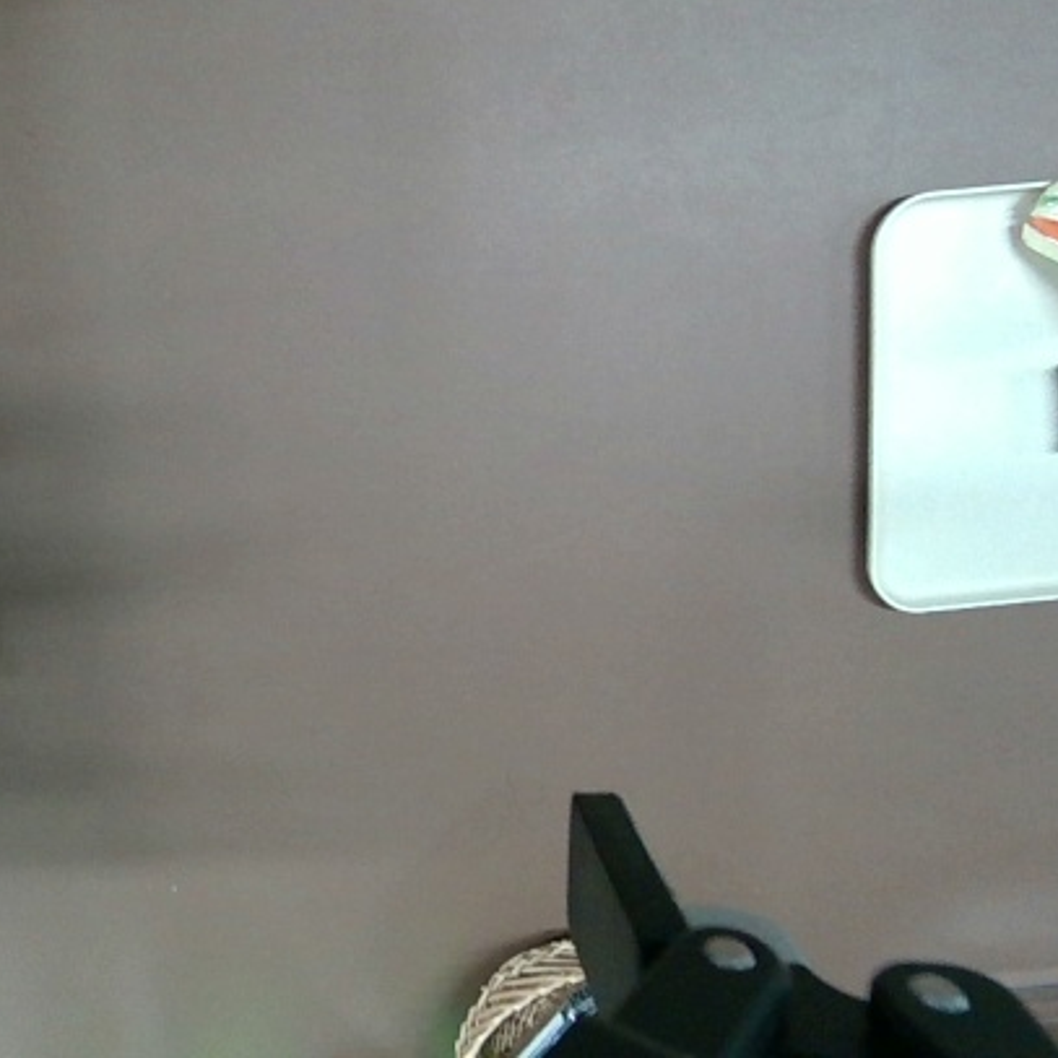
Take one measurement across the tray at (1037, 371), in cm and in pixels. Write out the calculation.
True span ≈ 25.6 cm
Endpoints: (1037, 185), (1037, 599)
Span in pixels = 599 − 185 = 414 px
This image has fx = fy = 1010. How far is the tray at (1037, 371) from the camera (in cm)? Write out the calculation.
Distance from the camera = focal length × true span ÷ span in pixels = 1010 × 25.6 ÷ 414 = 62.5 cm
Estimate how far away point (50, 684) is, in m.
0.637
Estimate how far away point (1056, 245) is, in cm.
56.2
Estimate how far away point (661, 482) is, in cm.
61.9
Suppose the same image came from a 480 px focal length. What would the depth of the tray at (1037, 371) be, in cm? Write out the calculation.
Distance from the camera = focal length × true span ÷ span in pixels = 480 × 25.6 ÷ 414 = 29.7 cm
